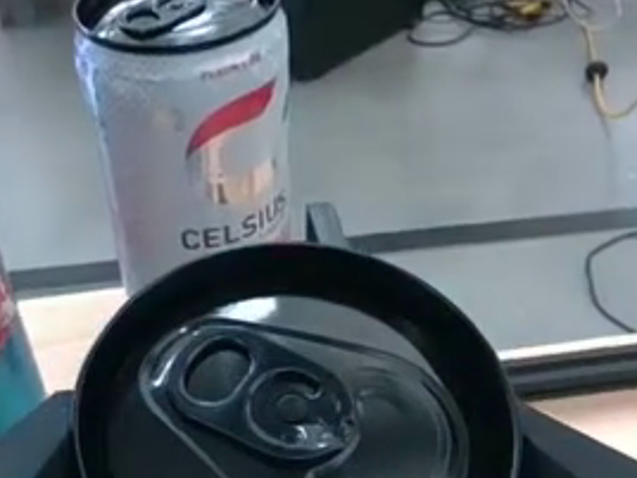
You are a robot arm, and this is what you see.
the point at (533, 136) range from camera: 247.4 cm.
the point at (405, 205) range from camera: 219.9 cm.
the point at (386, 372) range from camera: 10.3 cm.
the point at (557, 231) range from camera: 210.9 cm.
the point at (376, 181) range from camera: 229.8 cm.
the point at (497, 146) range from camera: 243.9 cm.
